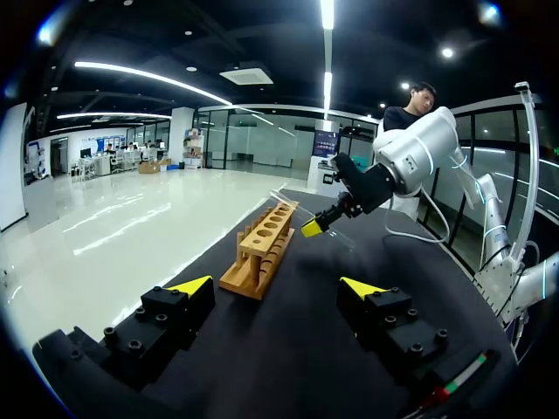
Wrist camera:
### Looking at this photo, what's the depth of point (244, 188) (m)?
4.196

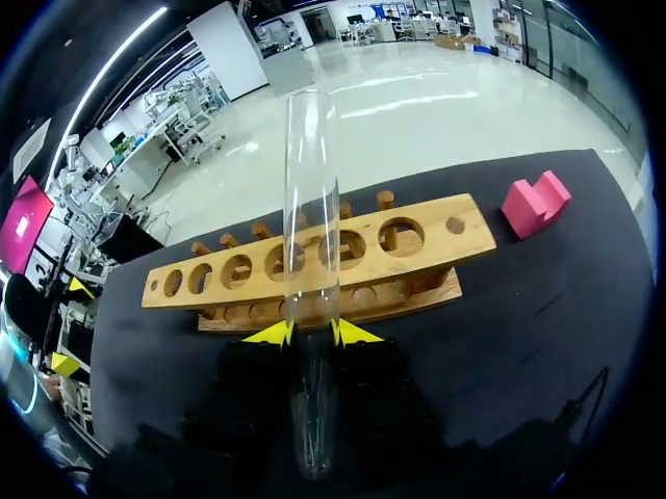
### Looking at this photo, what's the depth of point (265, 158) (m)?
1.901

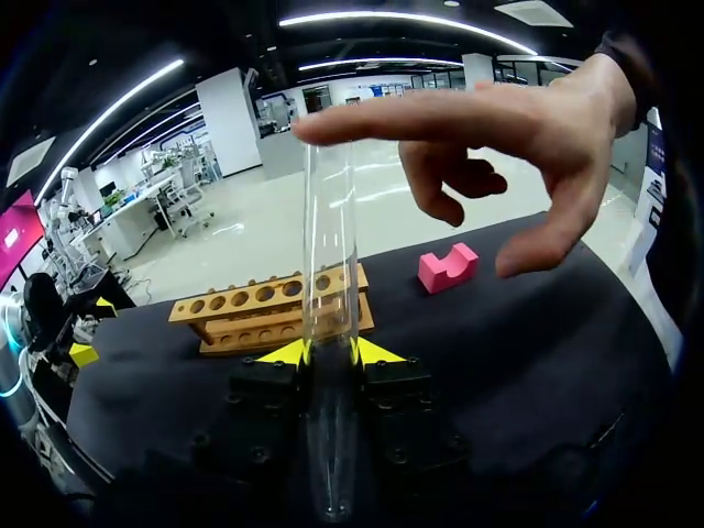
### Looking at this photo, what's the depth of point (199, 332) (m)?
0.251

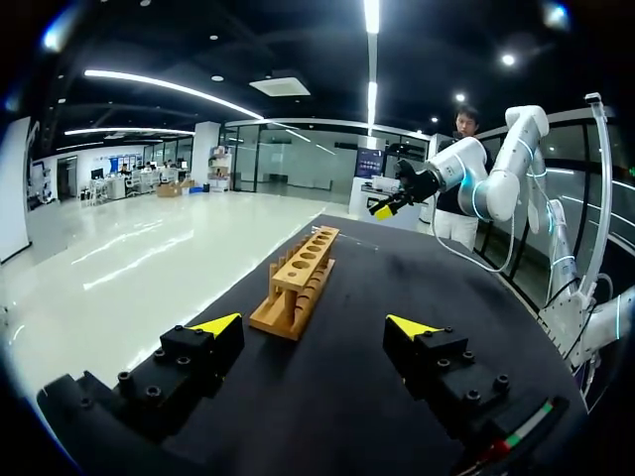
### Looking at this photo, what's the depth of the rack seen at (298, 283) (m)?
0.224

